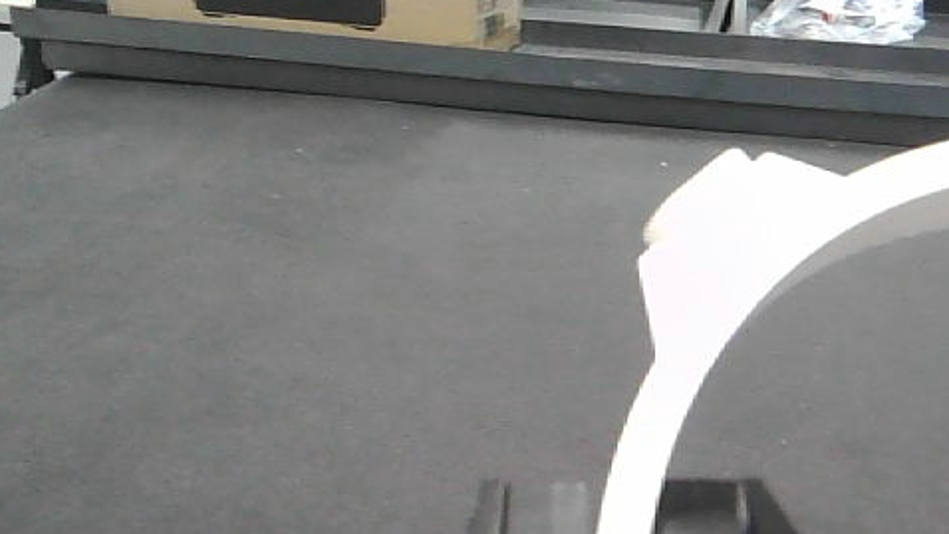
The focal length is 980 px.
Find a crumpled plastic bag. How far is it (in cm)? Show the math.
Position in the image: (832, 6)
Opposite edges: (772, 0), (923, 11)
Span in pixels = √((923 − 772)² + (11 − 0)²) = 151 px
True span ≈ 27.5 cm
Distance from the camera = focal length × true span ÷ span in pixels = 980 × 27.5 ÷ 151 = 178.5 cm
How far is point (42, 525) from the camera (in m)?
0.578
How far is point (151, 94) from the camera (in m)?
1.210
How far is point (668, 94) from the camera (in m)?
1.161
